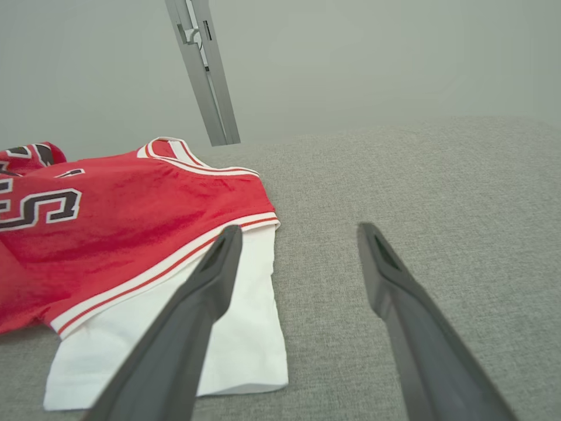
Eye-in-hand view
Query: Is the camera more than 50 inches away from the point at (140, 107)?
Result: no
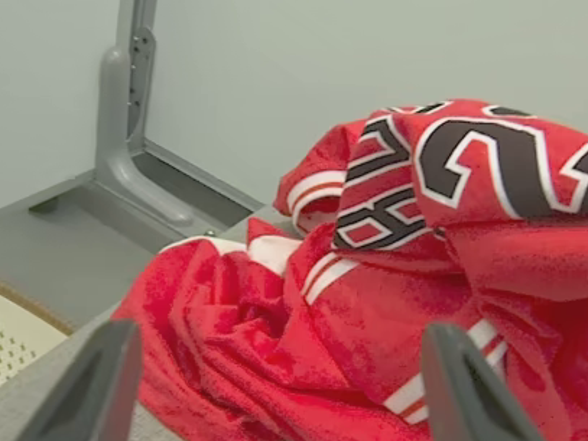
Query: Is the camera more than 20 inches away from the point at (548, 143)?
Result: no
